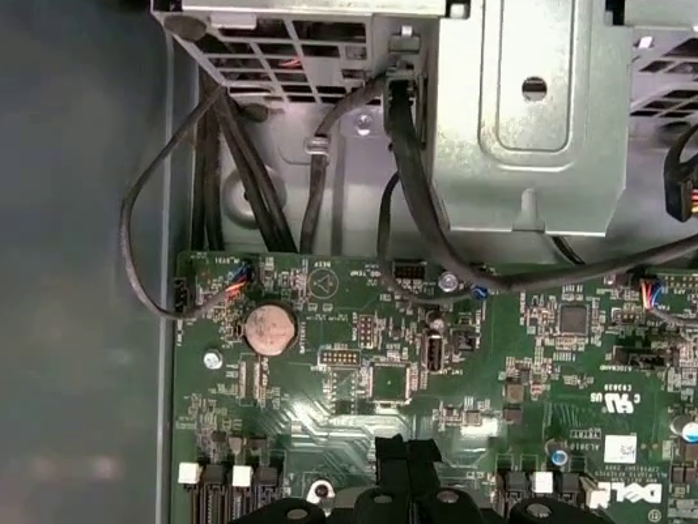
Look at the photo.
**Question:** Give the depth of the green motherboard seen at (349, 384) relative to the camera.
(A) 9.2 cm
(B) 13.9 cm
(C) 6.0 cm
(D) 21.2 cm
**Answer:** (D) 21.2 cm

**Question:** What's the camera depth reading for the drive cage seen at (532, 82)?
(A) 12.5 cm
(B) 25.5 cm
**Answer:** (A) 12.5 cm

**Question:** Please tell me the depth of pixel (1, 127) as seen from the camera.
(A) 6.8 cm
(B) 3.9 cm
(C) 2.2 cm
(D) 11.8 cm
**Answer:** (D) 11.8 cm

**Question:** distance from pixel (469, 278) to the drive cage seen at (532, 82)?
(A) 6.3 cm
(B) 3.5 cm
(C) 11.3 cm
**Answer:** (A) 6.3 cm

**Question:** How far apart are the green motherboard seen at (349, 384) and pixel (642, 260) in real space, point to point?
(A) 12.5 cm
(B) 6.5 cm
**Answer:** (A) 12.5 cm

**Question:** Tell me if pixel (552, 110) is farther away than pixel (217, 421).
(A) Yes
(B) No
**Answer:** (B) No

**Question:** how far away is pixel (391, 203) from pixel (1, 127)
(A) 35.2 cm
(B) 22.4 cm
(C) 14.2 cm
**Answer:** (C) 14.2 cm

